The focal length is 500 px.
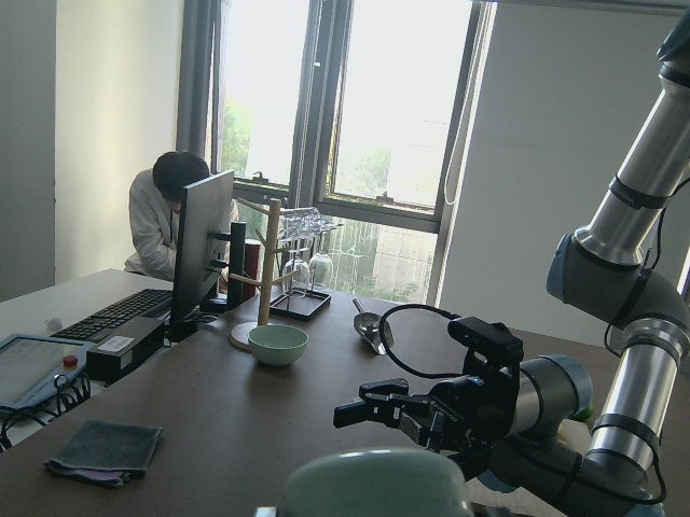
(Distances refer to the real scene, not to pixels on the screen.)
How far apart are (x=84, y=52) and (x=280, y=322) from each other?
5.725 feet

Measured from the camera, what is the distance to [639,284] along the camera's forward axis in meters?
0.685

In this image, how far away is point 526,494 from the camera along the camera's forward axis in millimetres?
749

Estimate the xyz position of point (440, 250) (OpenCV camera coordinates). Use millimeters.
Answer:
(535, -62, 2830)

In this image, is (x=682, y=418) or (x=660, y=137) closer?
(x=660, y=137)

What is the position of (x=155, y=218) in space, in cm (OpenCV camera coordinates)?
(-76.5, -17.5, 202.2)

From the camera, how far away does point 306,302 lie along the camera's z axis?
1470mm

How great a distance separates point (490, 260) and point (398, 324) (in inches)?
52.69

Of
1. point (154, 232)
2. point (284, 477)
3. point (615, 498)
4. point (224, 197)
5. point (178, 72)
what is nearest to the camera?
point (615, 498)

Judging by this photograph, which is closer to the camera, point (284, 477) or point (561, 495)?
point (561, 495)

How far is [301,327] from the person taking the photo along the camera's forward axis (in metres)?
1.317

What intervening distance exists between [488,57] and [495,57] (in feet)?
0.098

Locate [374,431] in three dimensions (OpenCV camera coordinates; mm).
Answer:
(52, 304, 895)

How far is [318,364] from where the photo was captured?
1122 mm

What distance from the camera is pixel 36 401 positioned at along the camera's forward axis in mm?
950

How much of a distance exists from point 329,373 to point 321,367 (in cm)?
2.6

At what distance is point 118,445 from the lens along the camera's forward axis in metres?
0.752

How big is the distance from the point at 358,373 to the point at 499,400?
1.921 ft

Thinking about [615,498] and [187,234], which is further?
[187,234]

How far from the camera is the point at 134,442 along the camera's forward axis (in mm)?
765

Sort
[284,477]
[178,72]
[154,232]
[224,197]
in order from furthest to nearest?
[178,72] → [154,232] → [224,197] → [284,477]

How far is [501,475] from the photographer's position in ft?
1.908

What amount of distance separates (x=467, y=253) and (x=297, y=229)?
1.625 meters
